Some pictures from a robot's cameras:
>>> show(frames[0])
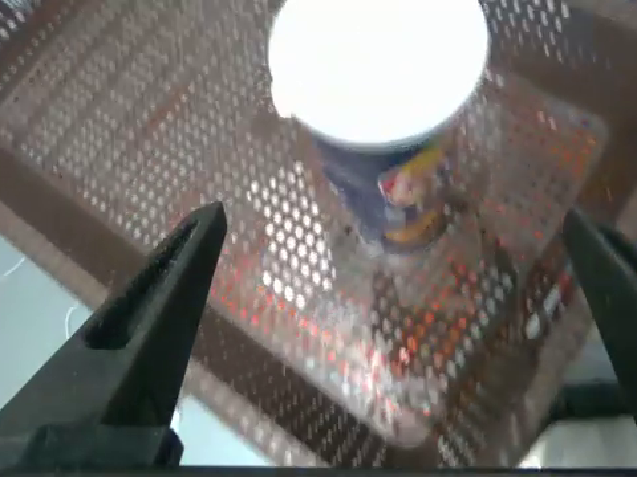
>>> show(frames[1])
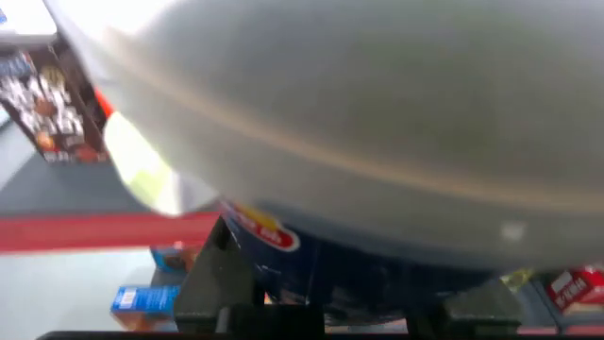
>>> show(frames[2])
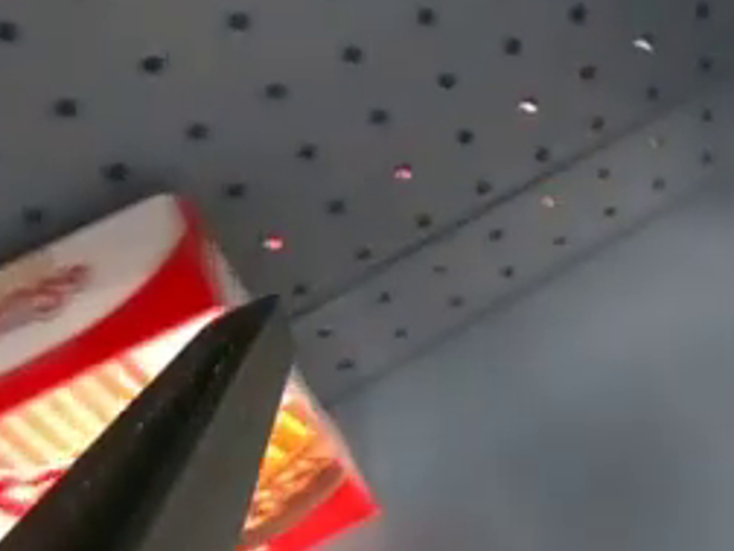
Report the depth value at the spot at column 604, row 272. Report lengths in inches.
15.5
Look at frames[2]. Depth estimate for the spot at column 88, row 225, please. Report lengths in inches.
11.8
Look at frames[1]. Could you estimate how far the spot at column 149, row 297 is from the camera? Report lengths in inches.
22.9
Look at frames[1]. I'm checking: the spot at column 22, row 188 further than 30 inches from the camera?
no
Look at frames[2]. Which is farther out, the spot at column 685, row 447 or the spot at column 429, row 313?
spot at column 429, row 313
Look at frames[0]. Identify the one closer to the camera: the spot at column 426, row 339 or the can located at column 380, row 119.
can located at column 380, row 119
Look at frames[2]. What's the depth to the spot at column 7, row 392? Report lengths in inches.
10.1
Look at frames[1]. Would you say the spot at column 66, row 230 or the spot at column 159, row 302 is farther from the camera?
spot at column 159, row 302
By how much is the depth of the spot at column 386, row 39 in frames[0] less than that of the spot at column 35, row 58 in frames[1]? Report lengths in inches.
5.8
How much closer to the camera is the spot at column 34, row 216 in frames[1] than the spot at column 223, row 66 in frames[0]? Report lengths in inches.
3.3
